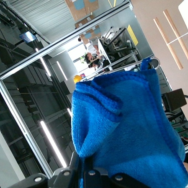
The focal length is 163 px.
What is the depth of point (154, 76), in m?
0.145
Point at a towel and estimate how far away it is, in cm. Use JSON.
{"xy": [126, 130], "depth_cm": 14.0}
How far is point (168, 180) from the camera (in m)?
0.139
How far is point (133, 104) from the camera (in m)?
0.140
